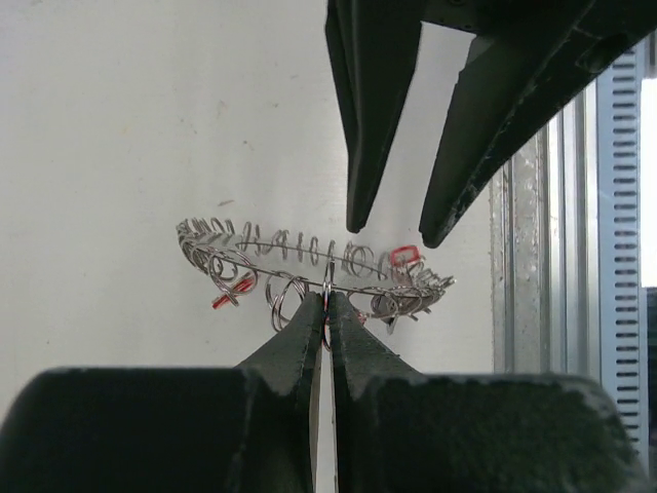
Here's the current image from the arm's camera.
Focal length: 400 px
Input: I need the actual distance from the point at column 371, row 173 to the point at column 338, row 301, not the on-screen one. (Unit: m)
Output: roughly 0.042 m
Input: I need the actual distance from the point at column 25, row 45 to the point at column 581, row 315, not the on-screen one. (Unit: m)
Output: roughly 0.563 m
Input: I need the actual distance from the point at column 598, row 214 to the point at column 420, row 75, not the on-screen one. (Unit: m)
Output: roughly 0.193 m
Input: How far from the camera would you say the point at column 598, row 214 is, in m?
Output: I'd say 0.339 m.
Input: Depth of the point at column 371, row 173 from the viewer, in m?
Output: The depth is 0.123 m.
